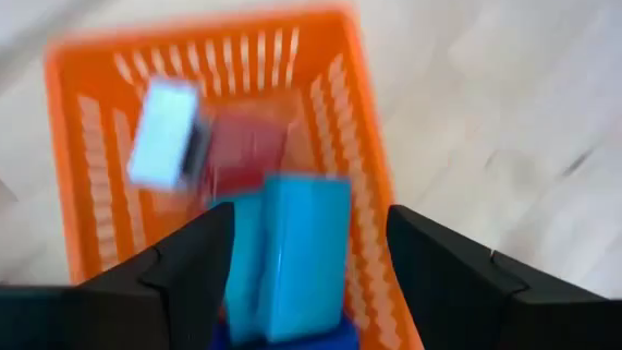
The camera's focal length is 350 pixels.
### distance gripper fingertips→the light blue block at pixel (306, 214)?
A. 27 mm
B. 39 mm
A.

